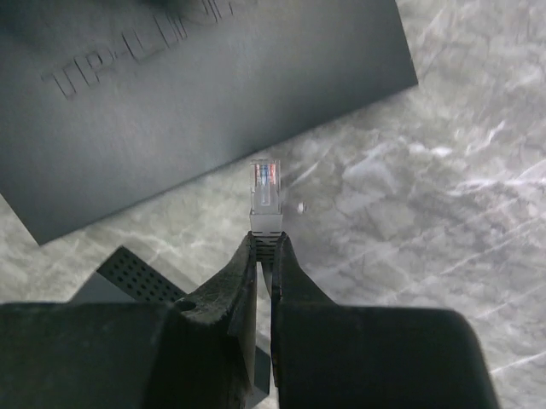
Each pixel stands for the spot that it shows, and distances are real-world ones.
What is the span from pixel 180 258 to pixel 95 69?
9.0 cm

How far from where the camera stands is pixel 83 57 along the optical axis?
0.363ft

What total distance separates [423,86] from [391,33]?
0.038 metres

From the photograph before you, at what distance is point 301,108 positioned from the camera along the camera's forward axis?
0.114m

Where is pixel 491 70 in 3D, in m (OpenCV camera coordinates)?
(0.086, -0.053, 0.134)

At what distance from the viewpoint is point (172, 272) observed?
0.547 ft

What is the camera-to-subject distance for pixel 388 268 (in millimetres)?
164

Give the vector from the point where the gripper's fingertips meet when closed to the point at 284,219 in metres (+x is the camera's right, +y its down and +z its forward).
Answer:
(0.008, -0.011, 0.007)

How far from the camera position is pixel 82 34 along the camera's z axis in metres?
0.108

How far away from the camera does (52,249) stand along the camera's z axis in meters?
0.164

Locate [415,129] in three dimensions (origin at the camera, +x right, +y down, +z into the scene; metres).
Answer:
(0.058, -0.031, 0.142)

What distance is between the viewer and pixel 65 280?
0.556 feet

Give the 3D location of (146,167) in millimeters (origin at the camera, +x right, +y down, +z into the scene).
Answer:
(-49, -13, 122)

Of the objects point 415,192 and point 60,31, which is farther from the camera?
point 415,192

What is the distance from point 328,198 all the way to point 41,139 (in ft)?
0.377

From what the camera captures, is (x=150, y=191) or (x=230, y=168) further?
(x=230, y=168)

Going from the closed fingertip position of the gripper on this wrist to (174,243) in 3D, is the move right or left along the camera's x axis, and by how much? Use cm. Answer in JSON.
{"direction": "left", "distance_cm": 4.5}

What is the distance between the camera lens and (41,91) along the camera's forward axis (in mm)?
114

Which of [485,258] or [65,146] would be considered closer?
[65,146]

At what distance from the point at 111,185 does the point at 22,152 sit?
34 mm

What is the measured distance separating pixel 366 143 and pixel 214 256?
0.088 meters

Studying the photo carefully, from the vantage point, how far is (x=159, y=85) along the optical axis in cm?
11.3

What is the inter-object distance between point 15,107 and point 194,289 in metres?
0.106

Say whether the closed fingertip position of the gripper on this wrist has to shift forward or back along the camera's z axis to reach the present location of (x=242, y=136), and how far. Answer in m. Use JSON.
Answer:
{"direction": "back", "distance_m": 0.031}

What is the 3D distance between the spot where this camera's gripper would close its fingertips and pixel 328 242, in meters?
0.031
